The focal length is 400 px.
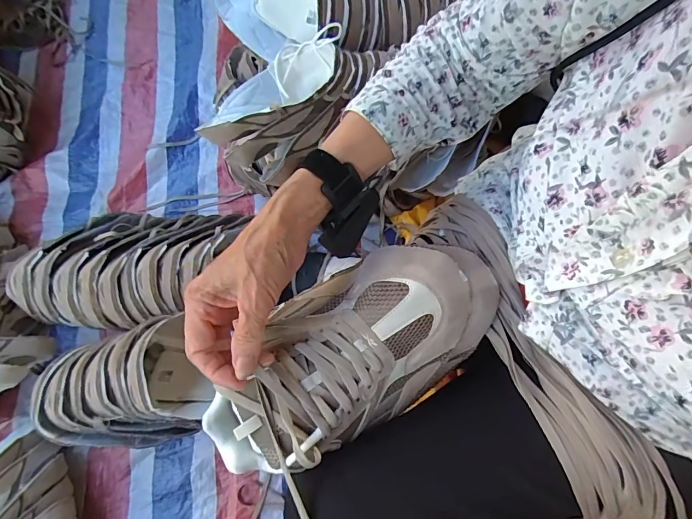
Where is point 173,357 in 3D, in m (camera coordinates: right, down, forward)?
(-0.312, 0.177, 0.722)

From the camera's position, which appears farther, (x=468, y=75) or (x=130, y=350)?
(x=130, y=350)

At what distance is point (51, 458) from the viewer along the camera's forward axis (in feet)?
2.390

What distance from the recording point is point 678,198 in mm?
199

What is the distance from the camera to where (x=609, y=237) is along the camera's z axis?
250 millimetres

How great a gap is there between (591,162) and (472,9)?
156mm

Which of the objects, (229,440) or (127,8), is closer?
(229,440)

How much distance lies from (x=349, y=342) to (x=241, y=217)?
522 mm

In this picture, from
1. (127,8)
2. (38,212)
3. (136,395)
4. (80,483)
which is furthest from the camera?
(127,8)

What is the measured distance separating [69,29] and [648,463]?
1.526 metres

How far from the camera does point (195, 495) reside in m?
0.745

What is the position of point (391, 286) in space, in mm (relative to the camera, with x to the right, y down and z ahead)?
(37, 22, 328)

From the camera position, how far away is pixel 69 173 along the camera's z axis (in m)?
0.972

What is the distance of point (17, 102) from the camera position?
954mm

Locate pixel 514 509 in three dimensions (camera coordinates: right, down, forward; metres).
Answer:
(0.135, 0.200, 0.321)

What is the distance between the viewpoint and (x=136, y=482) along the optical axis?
0.761 m

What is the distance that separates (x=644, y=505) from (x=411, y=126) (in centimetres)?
36.0

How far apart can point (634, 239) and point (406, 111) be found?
192mm

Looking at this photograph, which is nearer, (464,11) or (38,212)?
(464,11)

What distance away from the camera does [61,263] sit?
722mm

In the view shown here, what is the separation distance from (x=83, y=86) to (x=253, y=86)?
66.2 centimetres

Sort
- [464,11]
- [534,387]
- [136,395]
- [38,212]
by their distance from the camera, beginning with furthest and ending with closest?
[38,212], [136,395], [534,387], [464,11]

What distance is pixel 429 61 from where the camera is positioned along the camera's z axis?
33.1 centimetres
